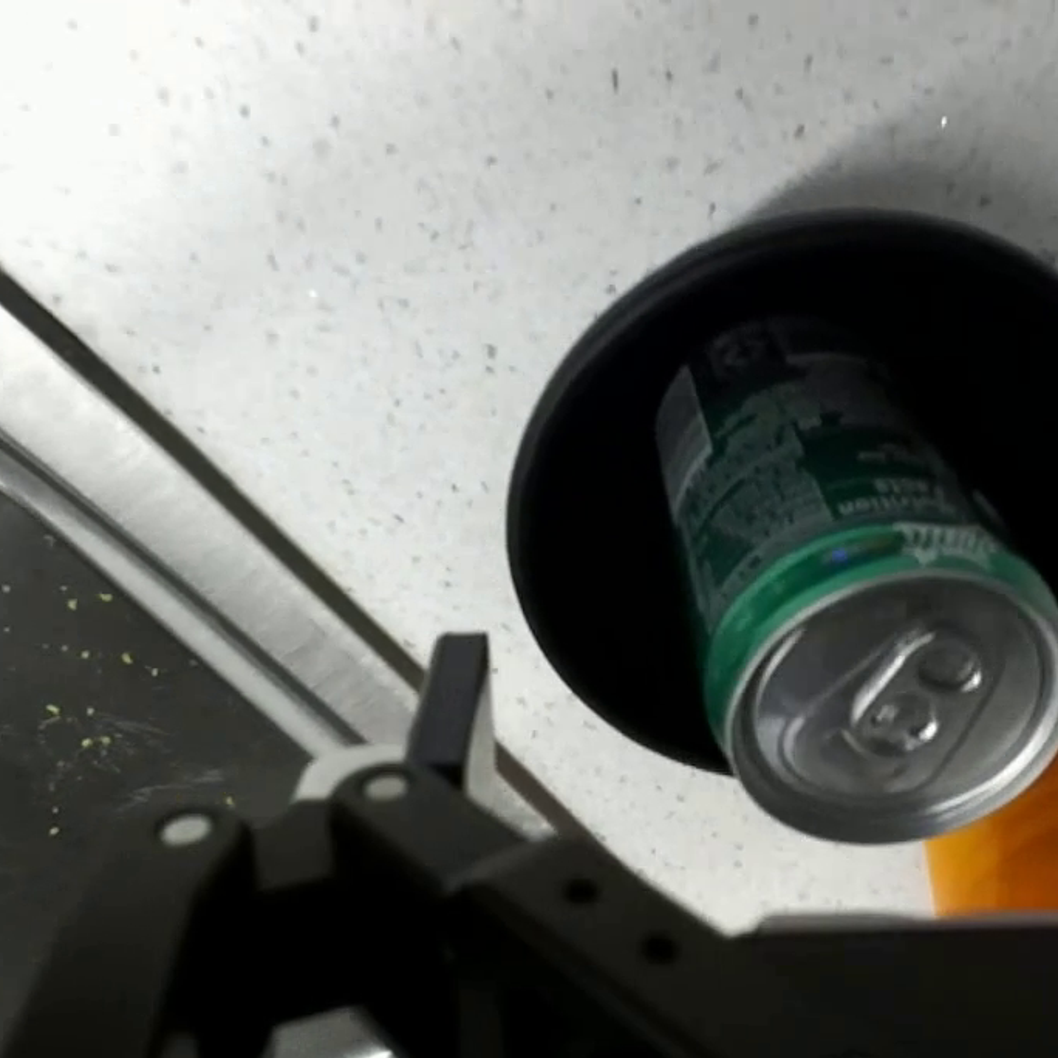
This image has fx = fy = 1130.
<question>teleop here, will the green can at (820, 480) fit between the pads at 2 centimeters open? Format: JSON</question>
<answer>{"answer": false}</answer>
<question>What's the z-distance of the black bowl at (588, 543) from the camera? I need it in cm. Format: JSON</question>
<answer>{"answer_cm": 25.0}</answer>
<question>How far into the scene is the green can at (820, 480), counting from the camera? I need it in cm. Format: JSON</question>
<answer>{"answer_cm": 18.7}</answer>
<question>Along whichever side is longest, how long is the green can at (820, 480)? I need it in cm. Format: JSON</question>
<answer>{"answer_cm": 10.1}</answer>
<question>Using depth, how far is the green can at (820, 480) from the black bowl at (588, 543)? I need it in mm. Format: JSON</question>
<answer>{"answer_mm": 74}</answer>
